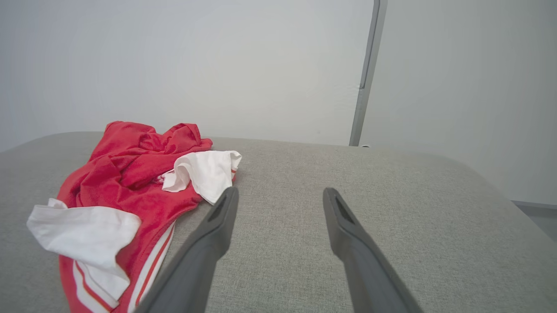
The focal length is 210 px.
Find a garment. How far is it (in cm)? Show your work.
Position in the image: (207, 168)
Opposite edges: (174, 163), (233, 180)
Size in the image = √((233 - 174)² + (180 - 163)²) = 61 px
Physical size ≈ 7.5 cm
Distance = focal length · physical size / size in the image = 210 · 7.5 / 61 = 25.8 cm
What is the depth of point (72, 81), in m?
0.679
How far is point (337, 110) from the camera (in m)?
0.655
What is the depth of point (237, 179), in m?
0.325
